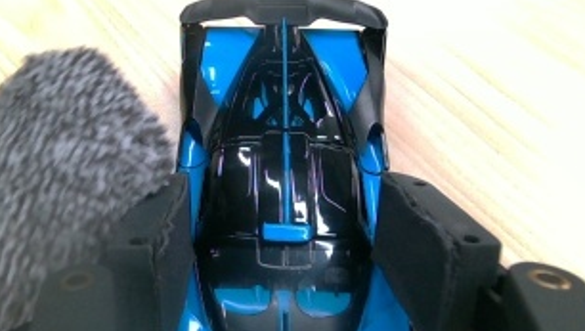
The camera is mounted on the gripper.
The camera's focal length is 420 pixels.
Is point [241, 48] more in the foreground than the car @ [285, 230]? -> no
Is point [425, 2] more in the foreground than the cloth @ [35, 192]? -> no
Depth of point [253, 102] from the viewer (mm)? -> 108
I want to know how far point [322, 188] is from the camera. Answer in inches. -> 3.7
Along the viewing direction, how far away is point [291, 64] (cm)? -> 11.8
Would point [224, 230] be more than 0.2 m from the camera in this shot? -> no
